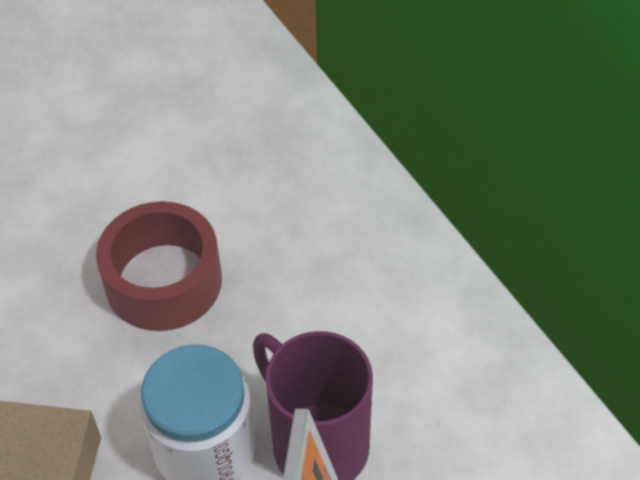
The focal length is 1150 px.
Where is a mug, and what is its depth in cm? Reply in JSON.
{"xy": [321, 388], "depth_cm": 88.6}
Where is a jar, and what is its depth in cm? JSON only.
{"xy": [198, 415], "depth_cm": 79.7}
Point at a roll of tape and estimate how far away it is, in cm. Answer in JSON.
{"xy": [147, 235], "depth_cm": 98.7}
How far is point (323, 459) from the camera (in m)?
0.696
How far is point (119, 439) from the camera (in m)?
0.895
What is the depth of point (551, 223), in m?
1.326
